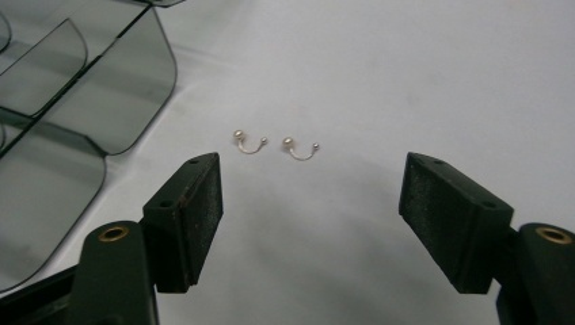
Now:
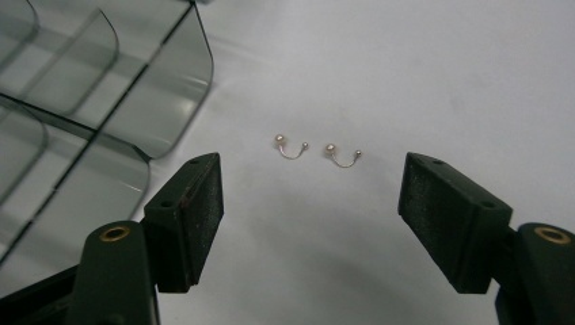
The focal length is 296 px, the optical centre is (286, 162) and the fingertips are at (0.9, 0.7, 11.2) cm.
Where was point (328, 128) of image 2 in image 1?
[287, 123]
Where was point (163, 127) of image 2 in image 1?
[125, 126]
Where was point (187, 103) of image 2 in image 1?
[151, 105]
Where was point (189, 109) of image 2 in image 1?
[152, 110]
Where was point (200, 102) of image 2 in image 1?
[163, 103]
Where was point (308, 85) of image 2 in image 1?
[269, 86]
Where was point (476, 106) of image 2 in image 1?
[431, 101]
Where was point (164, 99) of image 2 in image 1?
[127, 100]
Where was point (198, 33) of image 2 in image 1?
[157, 33]
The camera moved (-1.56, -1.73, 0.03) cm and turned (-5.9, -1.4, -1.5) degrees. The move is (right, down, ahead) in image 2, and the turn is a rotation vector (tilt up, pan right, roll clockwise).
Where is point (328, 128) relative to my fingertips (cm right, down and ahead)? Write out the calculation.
Match in image 1: (287, 123)
Lens distortion: small
Corrected for the turn = (287, 123) rotated by (5.9, 1.4, 1.5) degrees = (296, 92)
Parallax in y = 92 - 128 = -36 px
Pixels from centre = 92 - 162 = -70 px
Depth = (focal length × move down - pixels from centre × move ahead) / parallax = (296 × (-1.73) - (-70) × 0.03) / (-36) = (-512.08 - (-2.1)) / (-36) = -509.98 / (-36) = 14.2 cm
Right of the camera = (x - centre x) × depth / focal length = (328 - 286) × 14.2 / 296 = 2.0 cm
Down from the camera = (y - centre y) × depth / focal length = (128 - 162) × 14.2 / 296 = -1.6 cm
From the fingertips = (right, down, depth) - fingertips = (2.0, -1.6, 14.2) - (0.9, 0.7, 11.2) = (1.1, -2.3, 3.0) cm
Between the fingers? no
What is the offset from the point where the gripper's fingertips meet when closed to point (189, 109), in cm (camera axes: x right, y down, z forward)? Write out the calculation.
Match in image 1: (152, 110)
Lens distortion: small
Corrected for the turn = (152, 110) rotated by (5.9, 1.4, 1.5) degrees = (159, 75)
Parallax in y = 75 - 109 = -34 px
Pixels from centre = 75 - 162 = -87 px
Depth = (focal length × move down - pixels from centre × move ahead) / parallax = (296 × (-1.73) - (-87) × 0.03) / (-34) = (-512.08 - (-2.61)) / (-34) = -509.47 / (-34) = 15.0 cm
Right of the camera = (x - centre x) × depth / focal length = (189 - 286) × 15.0 / 296 = -4.9 cm
Down from the camera = (y - centre y) × depth / focal length = (109 - 162) × 15.0 / 296 = -2.7 cm
From the fingertips = (right, down, depth) - fingertips = (-4.9, -2.7, 15.0) - (0.9, 0.7, 11.2) = (-5.8, -3.4, 3.8) cm
Between the fingers? no
